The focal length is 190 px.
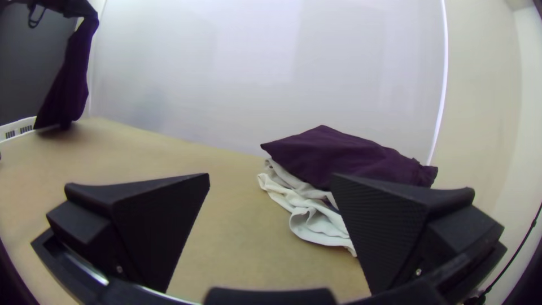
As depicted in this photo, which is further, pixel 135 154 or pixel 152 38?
pixel 152 38

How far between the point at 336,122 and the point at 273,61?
301 mm

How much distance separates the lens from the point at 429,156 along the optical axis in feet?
1.99

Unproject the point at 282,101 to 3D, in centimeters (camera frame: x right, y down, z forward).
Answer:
(3.8, -9.7, 66.0)

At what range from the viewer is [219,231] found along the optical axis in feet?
0.81

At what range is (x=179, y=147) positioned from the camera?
53.5 cm

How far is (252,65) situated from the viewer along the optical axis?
651 mm

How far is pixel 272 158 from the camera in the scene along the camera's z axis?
37.3 centimetres

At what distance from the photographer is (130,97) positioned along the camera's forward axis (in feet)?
2.51

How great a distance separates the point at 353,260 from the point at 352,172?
0.435 ft

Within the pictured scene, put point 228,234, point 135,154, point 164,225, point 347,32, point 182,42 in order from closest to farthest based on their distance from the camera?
point 164,225
point 228,234
point 135,154
point 347,32
point 182,42

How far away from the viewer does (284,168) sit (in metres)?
0.35

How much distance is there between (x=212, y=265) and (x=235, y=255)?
3.6cm

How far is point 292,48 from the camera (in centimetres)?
61.9

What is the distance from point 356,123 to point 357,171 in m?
0.42

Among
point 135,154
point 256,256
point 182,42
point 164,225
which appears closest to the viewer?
point 164,225

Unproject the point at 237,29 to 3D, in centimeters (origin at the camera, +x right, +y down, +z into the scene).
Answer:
(-12.2, -36.6, 63.2)

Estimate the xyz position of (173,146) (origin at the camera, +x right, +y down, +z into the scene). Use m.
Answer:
(-0.296, 0.051, 0.533)

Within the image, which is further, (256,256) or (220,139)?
(220,139)

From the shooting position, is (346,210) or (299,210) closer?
(346,210)

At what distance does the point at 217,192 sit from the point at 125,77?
2.778ft

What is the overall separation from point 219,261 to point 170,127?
690 millimetres

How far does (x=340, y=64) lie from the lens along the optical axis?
0.60 metres
